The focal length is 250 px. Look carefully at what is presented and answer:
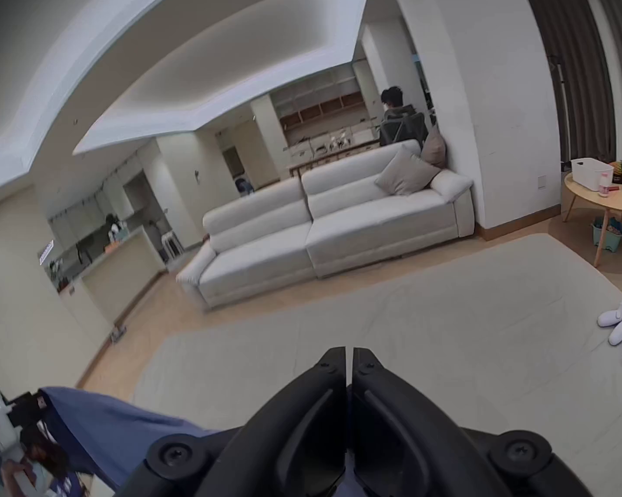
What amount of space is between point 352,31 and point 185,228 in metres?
4.698

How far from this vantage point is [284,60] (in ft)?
12.384

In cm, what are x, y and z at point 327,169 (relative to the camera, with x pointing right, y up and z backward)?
(14.6, 72.9, -221.6)

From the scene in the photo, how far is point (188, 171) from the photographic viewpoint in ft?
15.918

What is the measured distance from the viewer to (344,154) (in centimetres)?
316.7

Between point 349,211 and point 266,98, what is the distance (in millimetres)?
4386

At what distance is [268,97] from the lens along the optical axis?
192.20 inches

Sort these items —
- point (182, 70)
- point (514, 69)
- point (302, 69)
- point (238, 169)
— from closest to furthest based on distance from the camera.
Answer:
point (514, 69) → point (182, 70) → point (302, 69) → point (238, 169)

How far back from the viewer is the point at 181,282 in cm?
215.3

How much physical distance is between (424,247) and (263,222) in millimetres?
1517

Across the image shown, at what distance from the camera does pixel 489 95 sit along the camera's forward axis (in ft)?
3.434

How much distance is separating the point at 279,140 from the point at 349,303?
5285mm

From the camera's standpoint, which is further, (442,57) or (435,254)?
(435,254)

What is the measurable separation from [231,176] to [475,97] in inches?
259.74

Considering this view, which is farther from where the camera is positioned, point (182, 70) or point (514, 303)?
point (182, 70)

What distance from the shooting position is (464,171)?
5.010ft

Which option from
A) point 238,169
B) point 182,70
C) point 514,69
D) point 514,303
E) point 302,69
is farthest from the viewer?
point 238,169

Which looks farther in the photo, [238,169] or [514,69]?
[238,169]

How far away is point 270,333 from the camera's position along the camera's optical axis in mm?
930

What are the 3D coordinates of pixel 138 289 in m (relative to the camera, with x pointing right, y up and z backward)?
(-2.943, -0.679, -3.547)

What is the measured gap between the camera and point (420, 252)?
1.748 metres

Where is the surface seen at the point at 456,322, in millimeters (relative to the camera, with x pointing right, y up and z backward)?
(415, -217, -609)

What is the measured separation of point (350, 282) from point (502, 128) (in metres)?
1.532
